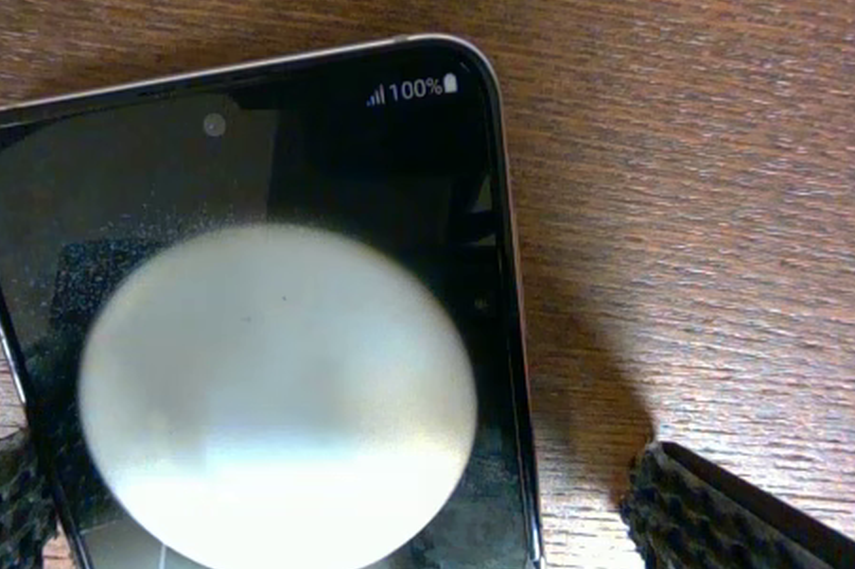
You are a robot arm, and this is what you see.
The phone at (x=339, y=138) lies ahead of the gripper tips, along the gripper axis, by 0.011 meters.
Lining the jaws up with the phone at (x=339, y=138) requires a translation of 0.002 meters to the left and 0.049 meters up.
